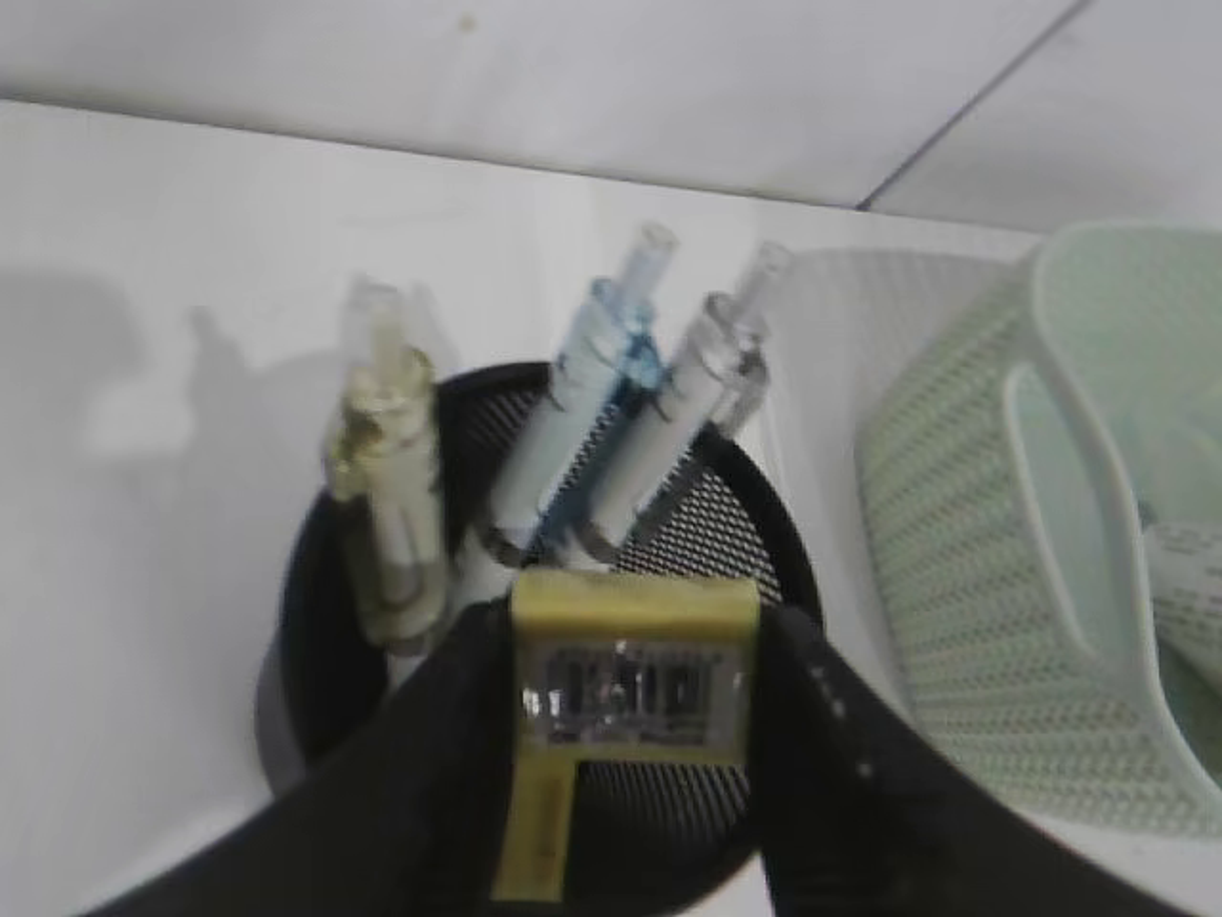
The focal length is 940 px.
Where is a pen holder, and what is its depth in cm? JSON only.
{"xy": [659, 831], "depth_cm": 13.3}
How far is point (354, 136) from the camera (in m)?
0.264
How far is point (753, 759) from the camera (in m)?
0.112
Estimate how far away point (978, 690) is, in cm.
23.2
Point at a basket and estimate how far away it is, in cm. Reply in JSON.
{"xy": [1007, 463], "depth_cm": 21.7}
